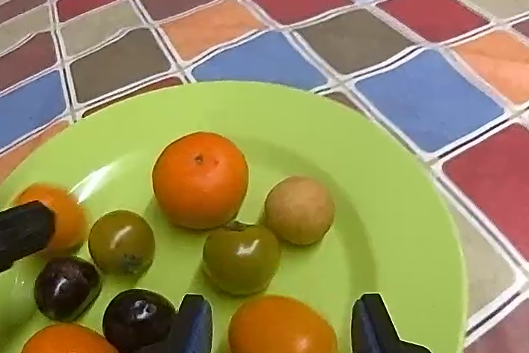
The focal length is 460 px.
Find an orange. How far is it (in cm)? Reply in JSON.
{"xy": [201, 175], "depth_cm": 18.0}
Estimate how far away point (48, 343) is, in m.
0.126
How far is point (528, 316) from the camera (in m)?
0.161
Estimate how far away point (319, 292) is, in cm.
17.3
